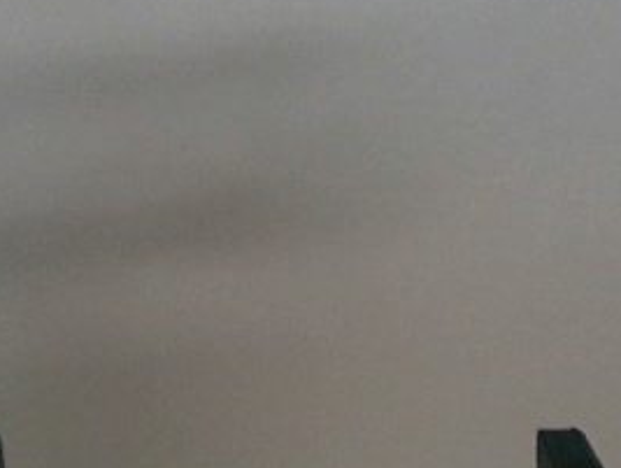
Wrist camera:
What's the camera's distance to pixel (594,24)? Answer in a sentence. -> Pixel (594,24) appears at a camera distance of 55.5 centimetres.
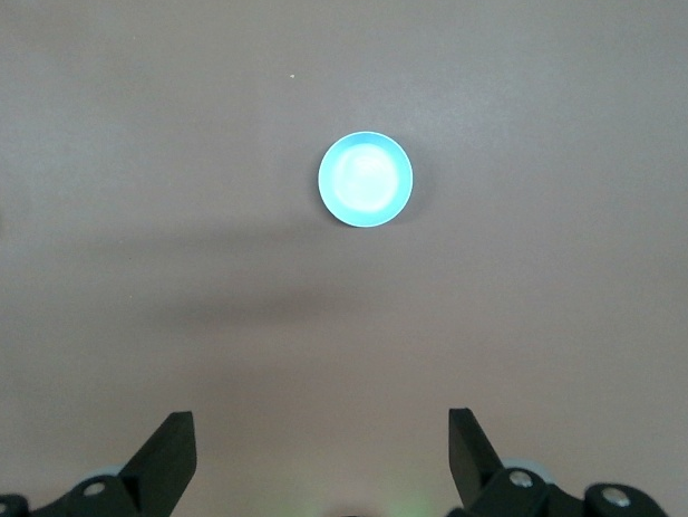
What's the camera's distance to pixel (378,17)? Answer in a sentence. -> Pixel (378,17) appears at a camera distance of 54.4 centimetres.
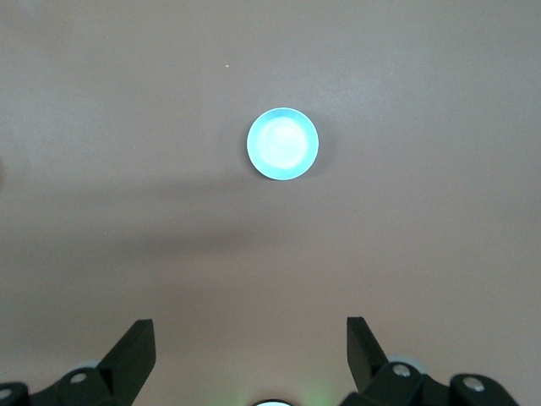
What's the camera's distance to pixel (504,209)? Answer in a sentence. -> Pixel (504,209) appears at a camera distance of 60.3 centimetres.
